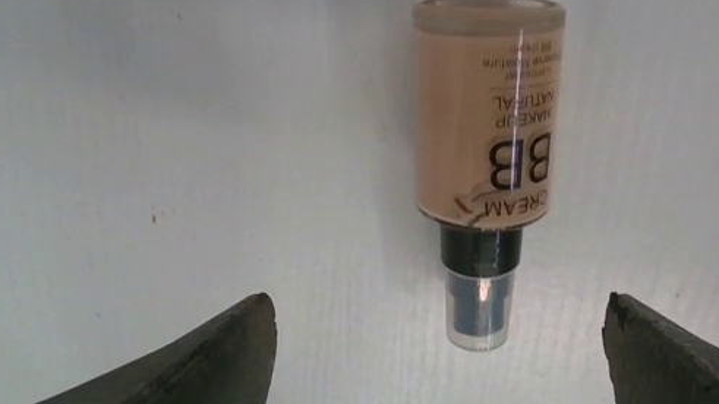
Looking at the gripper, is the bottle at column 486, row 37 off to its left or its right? right
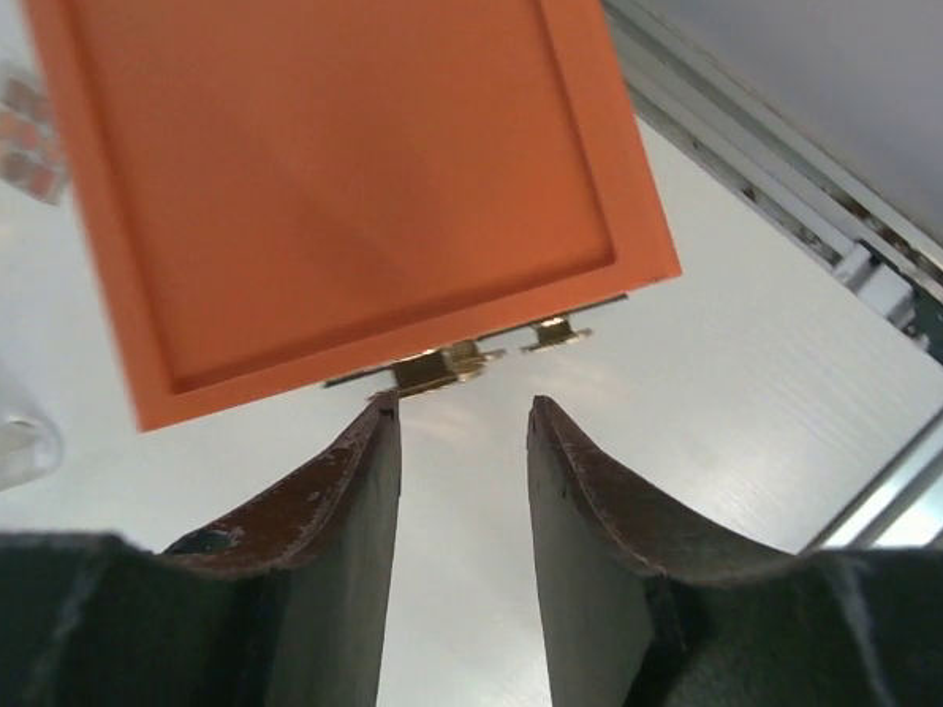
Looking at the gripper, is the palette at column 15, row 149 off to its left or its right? left
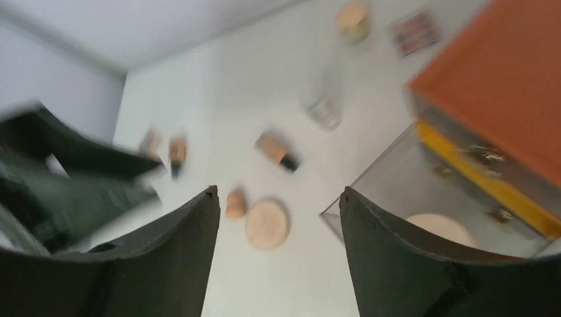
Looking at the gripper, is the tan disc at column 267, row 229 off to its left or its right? left
